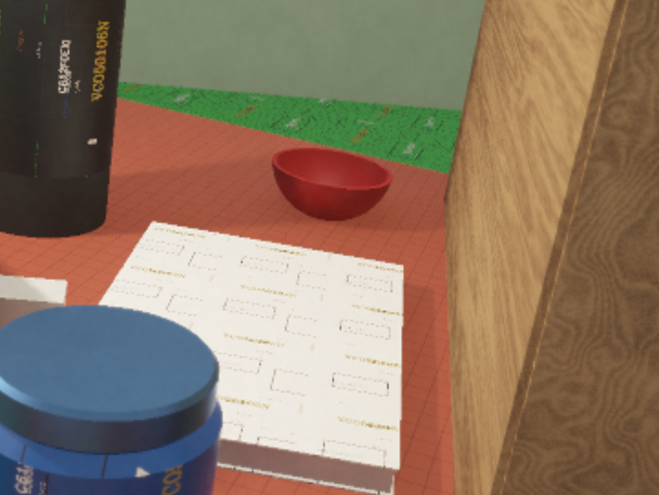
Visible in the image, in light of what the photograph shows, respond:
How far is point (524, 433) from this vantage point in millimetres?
388

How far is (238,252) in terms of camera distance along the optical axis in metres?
0.680

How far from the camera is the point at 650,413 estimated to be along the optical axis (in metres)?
0.381

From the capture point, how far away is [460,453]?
503mm

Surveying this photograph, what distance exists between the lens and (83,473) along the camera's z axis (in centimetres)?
33.4

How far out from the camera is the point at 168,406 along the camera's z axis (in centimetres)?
34.1

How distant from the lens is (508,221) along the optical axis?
1.590 ft
